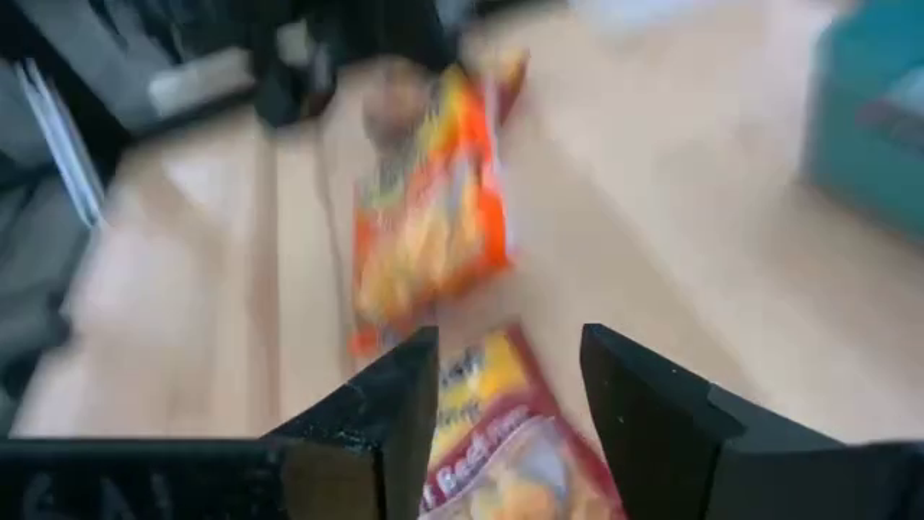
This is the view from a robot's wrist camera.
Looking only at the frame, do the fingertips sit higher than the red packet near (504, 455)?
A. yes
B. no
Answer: A
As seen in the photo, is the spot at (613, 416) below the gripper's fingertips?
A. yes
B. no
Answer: A
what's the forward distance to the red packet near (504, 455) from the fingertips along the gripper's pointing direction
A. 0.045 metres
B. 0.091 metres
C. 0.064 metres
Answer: C
